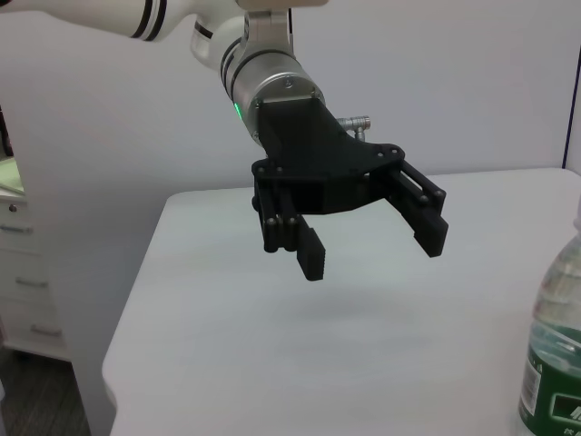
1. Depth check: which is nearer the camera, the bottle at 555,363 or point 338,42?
Closer: the bottle at 555,363
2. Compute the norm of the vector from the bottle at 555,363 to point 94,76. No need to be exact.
~0.68 m
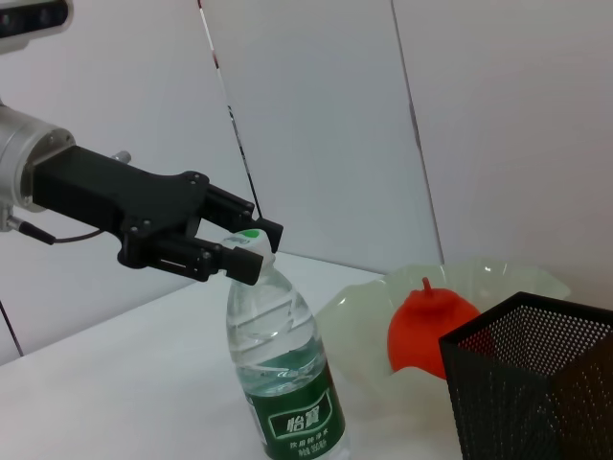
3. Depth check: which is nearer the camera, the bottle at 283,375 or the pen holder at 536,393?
Closer: the pen holder
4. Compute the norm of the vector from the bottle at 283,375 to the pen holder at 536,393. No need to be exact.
~0.17 m
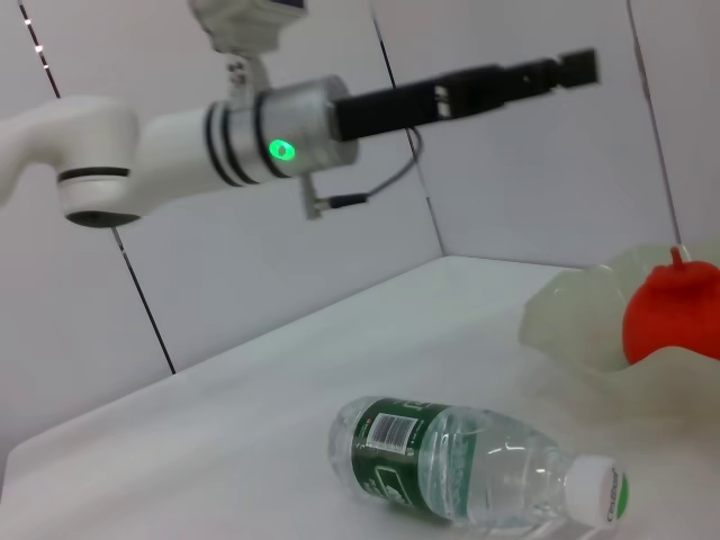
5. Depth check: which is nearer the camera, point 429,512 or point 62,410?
Closer: point 429,512
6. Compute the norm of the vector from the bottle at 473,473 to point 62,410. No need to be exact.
~0.61 m
